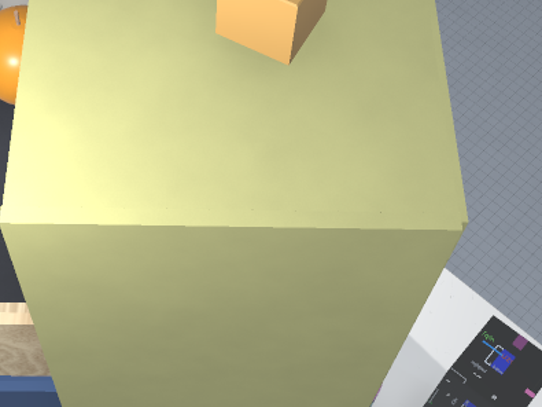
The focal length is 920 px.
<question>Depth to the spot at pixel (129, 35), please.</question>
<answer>It's 485 millimeters away.</answer>
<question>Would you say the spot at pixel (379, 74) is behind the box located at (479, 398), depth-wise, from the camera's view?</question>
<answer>no</answer>
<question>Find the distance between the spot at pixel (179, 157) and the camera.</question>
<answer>Around 447 millimeters.</answer>
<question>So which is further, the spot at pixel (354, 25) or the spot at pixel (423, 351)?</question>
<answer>The spot at pixel (423, 351) is further away.</answer>
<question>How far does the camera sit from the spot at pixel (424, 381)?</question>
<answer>Roughly 1040 millimeters from the viewpoint.</answer>
